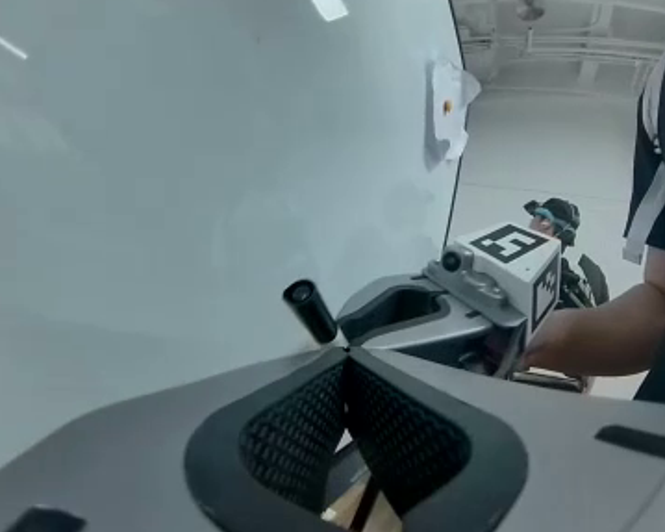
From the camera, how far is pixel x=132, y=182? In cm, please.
approx. 10.8 centimeters
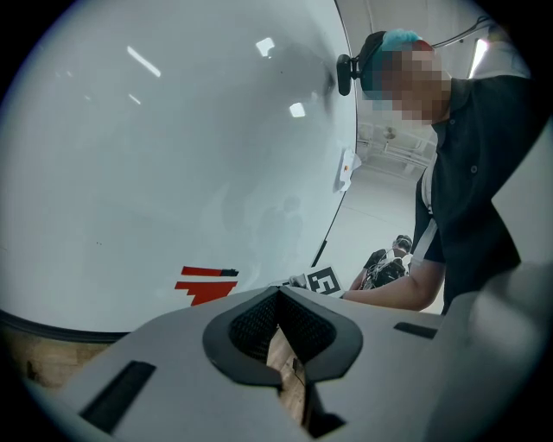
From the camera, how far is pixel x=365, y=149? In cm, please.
approx. 190.7 centimeters
